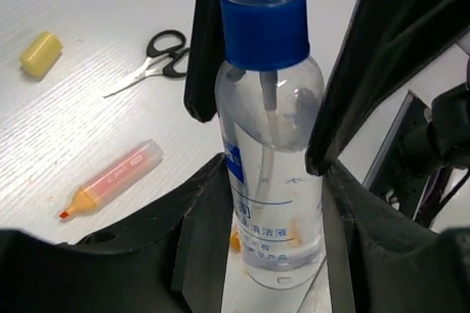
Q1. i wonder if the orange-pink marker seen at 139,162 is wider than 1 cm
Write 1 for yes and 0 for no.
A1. 1

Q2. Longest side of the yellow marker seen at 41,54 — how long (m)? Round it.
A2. Maybe 0.04 m.

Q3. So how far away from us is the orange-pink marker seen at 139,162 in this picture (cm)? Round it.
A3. Roughly 38 cm from the viewpoint.

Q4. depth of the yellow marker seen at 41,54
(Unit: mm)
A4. About 367 mm.

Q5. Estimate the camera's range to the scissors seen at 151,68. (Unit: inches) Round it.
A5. 17 in from the camera.

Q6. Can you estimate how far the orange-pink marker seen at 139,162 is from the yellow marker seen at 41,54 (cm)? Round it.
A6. My estimate is 13 cm.

